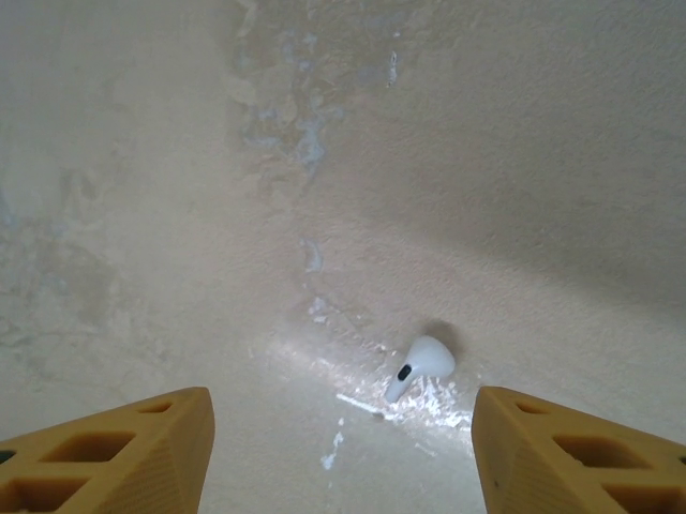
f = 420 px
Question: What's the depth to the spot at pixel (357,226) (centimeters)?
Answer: Close to 16.5 centimeters.

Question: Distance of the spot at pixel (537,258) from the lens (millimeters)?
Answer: About 139 millimeters.

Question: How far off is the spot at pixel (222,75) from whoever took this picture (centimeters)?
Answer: About 18.6 centimeters from the camera.

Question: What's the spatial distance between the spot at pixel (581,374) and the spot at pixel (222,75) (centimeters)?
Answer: Looks like 18.3 centimeters.

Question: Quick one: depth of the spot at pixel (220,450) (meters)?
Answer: Somewhere near 0.207 meters.

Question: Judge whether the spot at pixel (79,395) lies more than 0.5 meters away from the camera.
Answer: no

